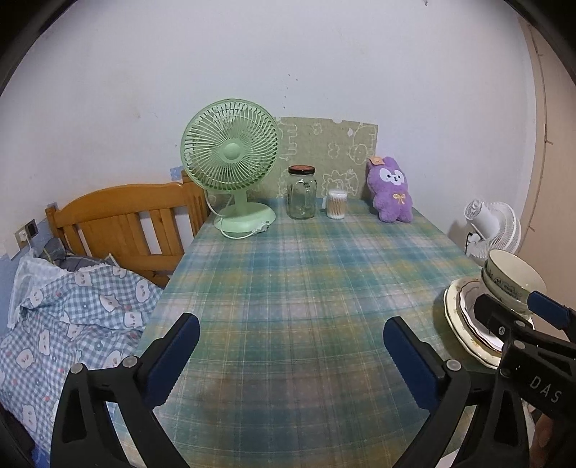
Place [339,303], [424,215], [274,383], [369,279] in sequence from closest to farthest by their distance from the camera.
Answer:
[274,383]
[339,303]
[369,279]
[424,215]

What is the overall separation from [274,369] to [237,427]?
8.9 centimetres

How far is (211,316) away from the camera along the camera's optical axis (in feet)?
1.037

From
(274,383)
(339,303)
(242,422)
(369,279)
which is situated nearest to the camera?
(242,422)

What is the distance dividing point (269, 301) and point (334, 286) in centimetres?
11.6

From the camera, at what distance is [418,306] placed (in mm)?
327

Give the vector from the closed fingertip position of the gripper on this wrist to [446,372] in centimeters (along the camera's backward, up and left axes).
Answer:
(7.5, -0.9, -5.6)

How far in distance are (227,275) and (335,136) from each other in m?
0.524

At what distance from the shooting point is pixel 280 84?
51.9cm

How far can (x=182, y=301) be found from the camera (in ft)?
1.114

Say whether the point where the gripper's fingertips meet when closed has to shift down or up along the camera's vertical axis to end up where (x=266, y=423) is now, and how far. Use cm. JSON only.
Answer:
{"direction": "down", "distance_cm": 15.0}

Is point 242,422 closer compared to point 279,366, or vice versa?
point 242,422

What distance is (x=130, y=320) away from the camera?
1.739 feet

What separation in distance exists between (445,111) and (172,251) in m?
1.173

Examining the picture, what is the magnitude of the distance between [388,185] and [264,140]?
0.388 meters

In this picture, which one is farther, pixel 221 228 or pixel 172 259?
pixel 172 259

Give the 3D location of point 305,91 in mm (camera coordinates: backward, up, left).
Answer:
(-536, 476, -45)

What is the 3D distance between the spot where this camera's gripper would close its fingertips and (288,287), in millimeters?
247

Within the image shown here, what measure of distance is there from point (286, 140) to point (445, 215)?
0.722m

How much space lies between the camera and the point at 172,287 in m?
0.368

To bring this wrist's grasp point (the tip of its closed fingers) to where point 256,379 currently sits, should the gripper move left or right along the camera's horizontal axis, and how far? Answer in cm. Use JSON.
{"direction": "left", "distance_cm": 4.1}

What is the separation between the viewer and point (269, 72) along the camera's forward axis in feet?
1.628

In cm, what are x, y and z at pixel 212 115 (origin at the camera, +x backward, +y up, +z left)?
(-36.2, 27.0, 15.4)

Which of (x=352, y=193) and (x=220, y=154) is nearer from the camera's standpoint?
(x=220, y=154)

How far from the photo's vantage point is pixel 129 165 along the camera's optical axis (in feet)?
1.949

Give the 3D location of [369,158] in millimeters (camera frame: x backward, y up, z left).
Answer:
(-638, 298, -255)

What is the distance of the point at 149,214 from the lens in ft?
2.269
